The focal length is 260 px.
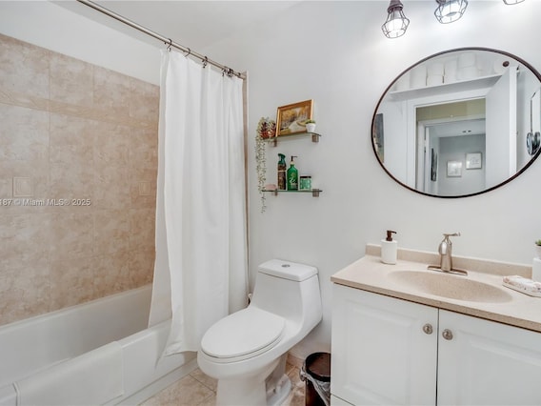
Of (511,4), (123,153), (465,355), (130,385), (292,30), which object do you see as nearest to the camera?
(465,355)

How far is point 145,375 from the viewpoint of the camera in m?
1.56

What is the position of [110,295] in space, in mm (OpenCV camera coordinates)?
(-1279, 744, 2119)

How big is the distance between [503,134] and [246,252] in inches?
67.6

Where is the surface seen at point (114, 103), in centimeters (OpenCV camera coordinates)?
(-126, -81, 213)

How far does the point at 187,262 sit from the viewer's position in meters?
1.70

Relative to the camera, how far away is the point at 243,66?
2.14 m

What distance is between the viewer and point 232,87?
1989 millimetres

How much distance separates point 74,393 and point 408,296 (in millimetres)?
1599

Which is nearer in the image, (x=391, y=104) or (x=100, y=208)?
(x=391, y=104)

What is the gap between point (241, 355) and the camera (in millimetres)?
1250

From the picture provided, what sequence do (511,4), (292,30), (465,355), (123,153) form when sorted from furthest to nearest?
(123,153)
(292,30)
(511,4)
(465,355)

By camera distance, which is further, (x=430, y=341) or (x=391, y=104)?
(x=391, y=104)

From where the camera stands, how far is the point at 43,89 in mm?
1785

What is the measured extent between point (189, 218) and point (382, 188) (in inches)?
47.4

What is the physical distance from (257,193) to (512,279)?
5.13ft

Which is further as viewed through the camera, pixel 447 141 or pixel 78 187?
pixel 78 187

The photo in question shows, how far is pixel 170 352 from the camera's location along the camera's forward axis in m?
1.64

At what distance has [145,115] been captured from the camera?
7.68 feet

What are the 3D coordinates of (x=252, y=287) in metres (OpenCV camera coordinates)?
(-0.15, 0.71, 2.20)

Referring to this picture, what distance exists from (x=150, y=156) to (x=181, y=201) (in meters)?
1.01

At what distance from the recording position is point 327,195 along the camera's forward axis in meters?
1.72

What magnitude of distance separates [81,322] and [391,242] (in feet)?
7.12
